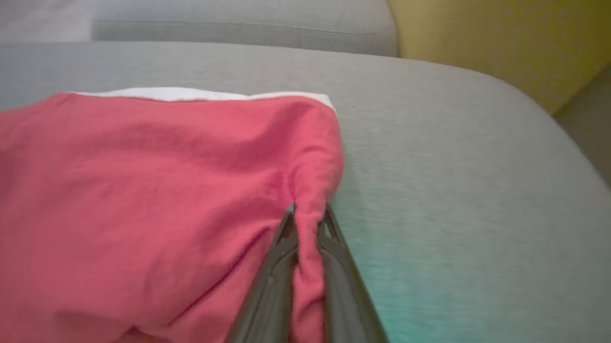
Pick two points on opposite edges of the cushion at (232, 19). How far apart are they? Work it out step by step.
Actual size ~ 53.9 cm
Edges: (94, 12), (394, 28)
Size in the image = sqrt((394 - 94)**2 + (28 - 12)**2) = 300 px
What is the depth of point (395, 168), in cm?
17.4
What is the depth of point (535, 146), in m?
0.215
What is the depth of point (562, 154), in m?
0.214
